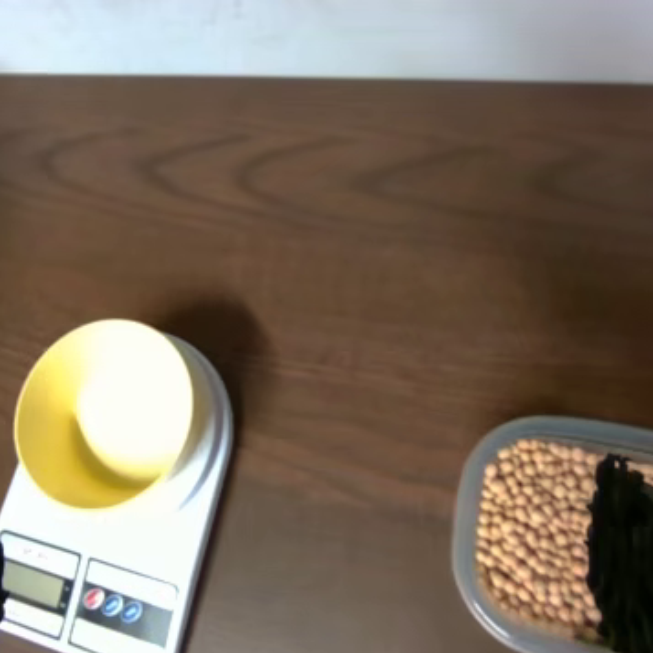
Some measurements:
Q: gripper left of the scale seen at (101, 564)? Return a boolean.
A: false
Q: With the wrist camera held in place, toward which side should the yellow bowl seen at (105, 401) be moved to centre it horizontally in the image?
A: right
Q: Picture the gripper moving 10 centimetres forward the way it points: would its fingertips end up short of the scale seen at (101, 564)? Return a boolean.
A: true
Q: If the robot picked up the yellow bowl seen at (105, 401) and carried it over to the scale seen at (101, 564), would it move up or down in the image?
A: down
